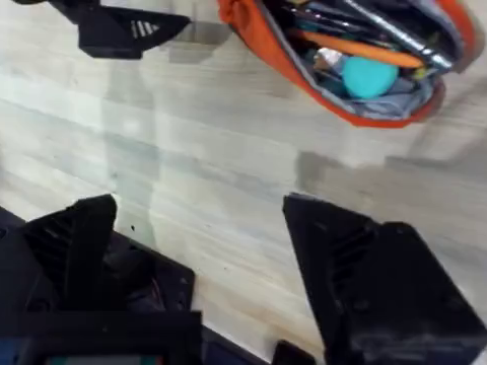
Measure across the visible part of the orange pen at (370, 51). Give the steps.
Physical span ≈ 10.0 cm
Endpoints: (301, 35), (422, 64)
Span in pixels = √((422 − 301)² + (64 − 35)²) = 124 px
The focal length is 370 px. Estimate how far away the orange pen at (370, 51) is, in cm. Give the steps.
Depth = focal length × physical span ÷ span in pixels = 370 × 10.0 ÷ 124 = 29.8 cm
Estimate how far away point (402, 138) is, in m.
0.335
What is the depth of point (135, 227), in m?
0.553
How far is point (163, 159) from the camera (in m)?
0.501
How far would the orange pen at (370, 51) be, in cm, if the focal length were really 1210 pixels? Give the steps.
Depth = focal length × physical span ÷ span in pixels = 1210 × 10.0 ÷ 124 = 97.6 cm
